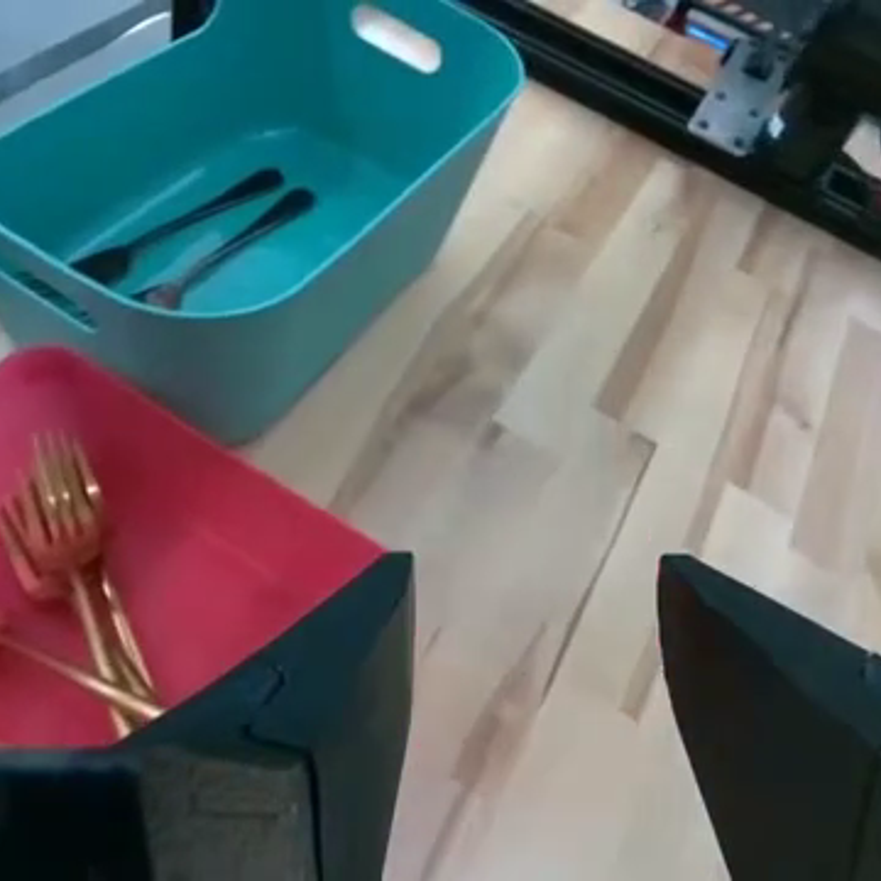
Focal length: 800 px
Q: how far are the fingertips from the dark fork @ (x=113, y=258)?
around 396 millimetres
